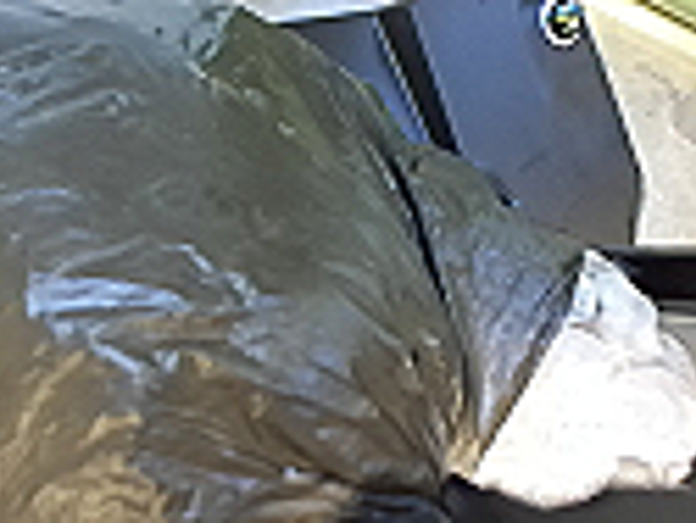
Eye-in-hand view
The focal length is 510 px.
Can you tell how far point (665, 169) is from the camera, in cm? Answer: 107.0 centimeters.
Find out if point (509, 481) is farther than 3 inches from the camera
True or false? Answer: True.
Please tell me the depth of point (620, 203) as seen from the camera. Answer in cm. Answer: 60.0 centimeters.
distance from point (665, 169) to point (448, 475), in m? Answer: 1.168 meters.
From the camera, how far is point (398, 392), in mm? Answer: 115 millimeters.
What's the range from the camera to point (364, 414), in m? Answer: 0.114 meters.
